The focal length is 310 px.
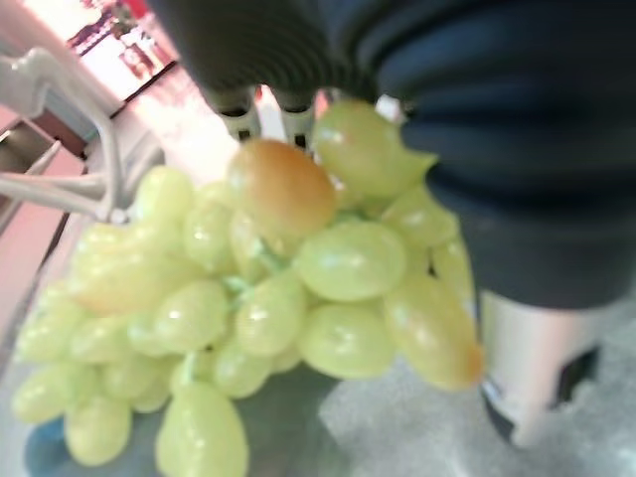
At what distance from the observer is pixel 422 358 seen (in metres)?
0.067

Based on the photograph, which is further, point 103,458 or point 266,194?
point 103,458

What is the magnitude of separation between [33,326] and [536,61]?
13.2 centimetres

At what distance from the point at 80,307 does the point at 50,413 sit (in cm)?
3.3

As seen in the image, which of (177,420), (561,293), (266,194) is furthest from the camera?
(177,420)

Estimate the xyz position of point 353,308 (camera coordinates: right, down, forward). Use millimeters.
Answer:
(8, 13, 78)

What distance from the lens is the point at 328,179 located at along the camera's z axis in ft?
0.248

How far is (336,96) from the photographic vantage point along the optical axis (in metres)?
0.074

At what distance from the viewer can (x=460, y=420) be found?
0.091m

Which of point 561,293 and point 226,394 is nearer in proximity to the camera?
point 561,293

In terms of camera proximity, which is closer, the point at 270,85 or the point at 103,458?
the point at 270,85

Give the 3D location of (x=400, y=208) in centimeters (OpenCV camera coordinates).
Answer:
(2.0, -1.3, 7.9)

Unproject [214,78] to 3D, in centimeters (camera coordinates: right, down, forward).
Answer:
(-2.1, -3.5, 6.0)

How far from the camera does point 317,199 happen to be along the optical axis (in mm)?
72

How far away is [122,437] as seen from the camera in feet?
0.346

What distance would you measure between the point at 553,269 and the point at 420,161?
40 mm

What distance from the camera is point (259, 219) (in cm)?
7.3

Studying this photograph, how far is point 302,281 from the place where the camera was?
0.081 m

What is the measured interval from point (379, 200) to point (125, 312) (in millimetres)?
84

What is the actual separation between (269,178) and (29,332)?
89 mm

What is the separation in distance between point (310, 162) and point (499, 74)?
4.4 cm

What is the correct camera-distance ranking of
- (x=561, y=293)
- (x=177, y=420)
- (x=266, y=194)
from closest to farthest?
(x=561, y=293) < (x=266, y=194) < (x=177, y=420)

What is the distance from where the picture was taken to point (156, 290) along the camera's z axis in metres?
0.095
